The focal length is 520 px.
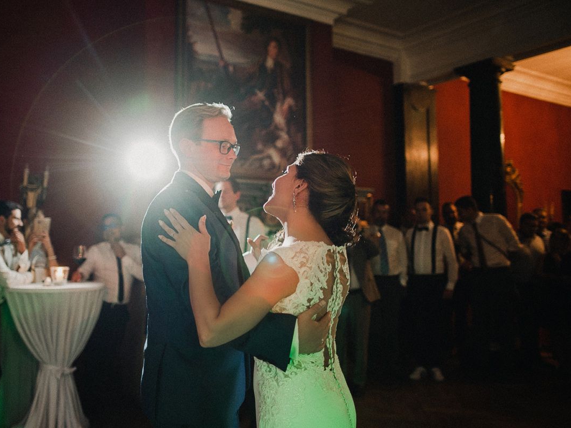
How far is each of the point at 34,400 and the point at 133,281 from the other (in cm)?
150

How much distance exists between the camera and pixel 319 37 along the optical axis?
6052mm

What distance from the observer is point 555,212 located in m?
10.4

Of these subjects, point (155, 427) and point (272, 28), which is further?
point (272, 28)

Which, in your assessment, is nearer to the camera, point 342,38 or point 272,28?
point 272,28

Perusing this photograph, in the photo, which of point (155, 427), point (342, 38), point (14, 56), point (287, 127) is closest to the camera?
point (155, 427)

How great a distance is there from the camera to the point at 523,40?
6293 millimetres

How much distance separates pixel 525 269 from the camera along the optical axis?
590 centimetres

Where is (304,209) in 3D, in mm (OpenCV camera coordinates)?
(61, -15, 1682)

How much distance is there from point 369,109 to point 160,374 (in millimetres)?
6368

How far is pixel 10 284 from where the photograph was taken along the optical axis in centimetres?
353

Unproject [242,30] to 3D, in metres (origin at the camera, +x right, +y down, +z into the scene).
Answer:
(-0.46, -1.93, 5.47)

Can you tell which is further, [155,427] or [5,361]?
[5,361]

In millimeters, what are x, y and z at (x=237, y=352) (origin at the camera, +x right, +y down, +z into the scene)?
(-150, 430, 1617)

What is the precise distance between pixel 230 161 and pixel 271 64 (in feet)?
13.6

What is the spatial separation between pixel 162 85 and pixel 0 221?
199 centimetres

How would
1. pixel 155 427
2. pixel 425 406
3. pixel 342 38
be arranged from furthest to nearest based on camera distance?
1. pixel 342 38
2. pixel 425 406
3. pixel 155 427

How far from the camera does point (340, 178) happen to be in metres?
1.64

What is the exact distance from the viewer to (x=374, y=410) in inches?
158

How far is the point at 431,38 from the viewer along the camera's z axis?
728 centimetres

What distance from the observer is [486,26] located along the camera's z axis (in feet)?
22.0

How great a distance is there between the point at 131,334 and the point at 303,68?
338 centimetres

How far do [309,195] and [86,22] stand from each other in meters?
4.49
